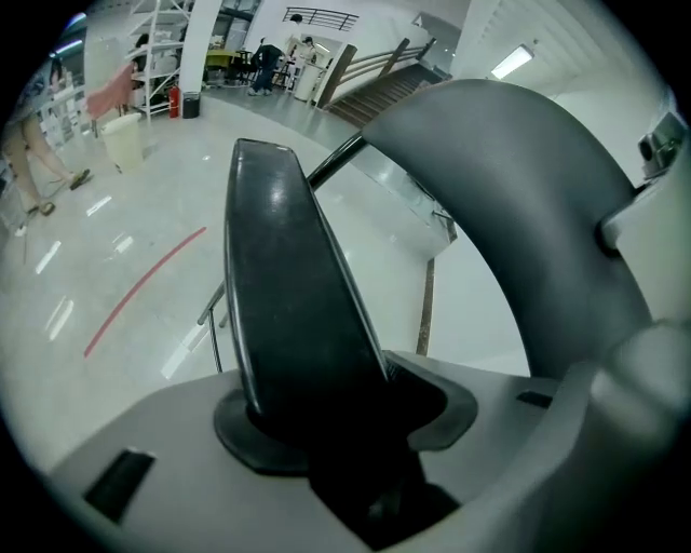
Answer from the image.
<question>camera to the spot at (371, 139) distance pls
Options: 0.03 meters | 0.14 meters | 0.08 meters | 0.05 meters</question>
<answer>0.14 meters</answer>
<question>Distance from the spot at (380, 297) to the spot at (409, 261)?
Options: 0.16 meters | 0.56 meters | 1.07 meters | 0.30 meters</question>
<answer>0.56 meters</answer>
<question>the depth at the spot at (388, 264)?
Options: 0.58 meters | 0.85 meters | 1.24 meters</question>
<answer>1.24 meters</answer>
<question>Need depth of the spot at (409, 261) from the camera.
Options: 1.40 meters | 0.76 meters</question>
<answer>1.40 meters</answer>
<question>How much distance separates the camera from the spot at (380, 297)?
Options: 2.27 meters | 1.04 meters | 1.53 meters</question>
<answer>1.04 meters</answer>
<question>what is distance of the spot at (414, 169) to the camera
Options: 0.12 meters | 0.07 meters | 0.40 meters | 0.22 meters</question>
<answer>0.12 meters</answer>
